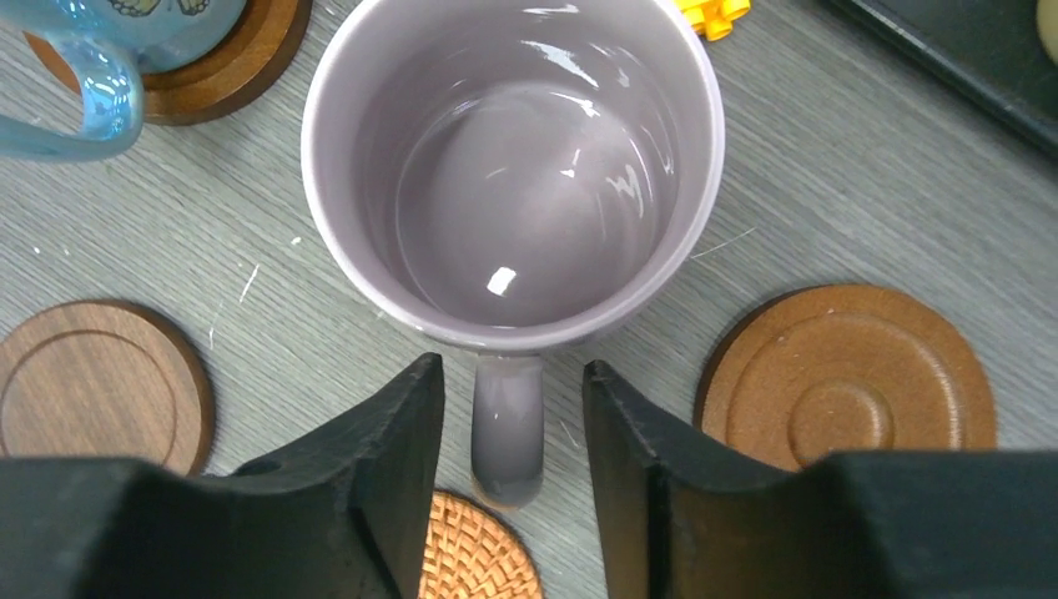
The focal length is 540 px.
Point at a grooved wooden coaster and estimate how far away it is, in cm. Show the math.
Position in the image: (850, 373)
Edges: (699, 390), (976, 360)
Size in pixels = sqrt((976 - 699)**2 + (390 - 360)**2) = 279 px
Real size ~ 10.3 cm
Depth = focal length * real size / size in pixels = 540 * 10.3 / 279 = 19.9 cm
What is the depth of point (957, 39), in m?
0.205
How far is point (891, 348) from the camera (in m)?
0.200
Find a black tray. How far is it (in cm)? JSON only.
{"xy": [971, 38], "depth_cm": 20.5}
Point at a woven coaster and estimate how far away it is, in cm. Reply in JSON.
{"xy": [479, 567], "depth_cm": 20.6}
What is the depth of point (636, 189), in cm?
14.9
